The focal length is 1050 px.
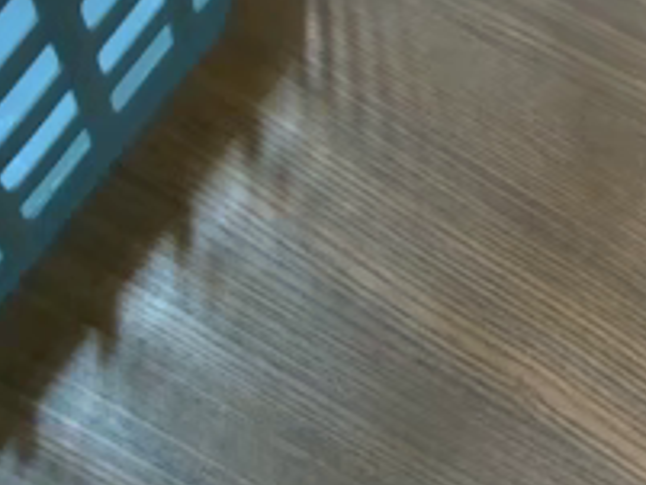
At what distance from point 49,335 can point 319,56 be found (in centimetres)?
12.1

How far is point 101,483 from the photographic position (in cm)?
30.9

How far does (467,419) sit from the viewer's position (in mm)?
308

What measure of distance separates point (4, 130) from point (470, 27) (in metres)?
0.165

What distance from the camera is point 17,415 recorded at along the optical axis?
318 mm

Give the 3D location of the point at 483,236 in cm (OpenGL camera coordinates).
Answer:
(5.1, 0.2, -32.8)

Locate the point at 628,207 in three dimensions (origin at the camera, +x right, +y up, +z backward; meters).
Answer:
(0.099, 0.012, -0.328)

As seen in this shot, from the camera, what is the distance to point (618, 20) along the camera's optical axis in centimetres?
35.3

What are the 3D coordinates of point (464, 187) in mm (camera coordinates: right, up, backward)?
(46, 17, -334)

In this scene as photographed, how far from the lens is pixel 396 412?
31.0cm

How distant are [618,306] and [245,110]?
134mm

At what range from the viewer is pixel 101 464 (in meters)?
0.311

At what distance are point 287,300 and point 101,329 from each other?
5.4 centimetres

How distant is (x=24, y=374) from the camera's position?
322 millimetres

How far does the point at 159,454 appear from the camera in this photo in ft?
1.020

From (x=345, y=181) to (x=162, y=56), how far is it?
0.067 metres

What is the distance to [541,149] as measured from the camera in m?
0.337
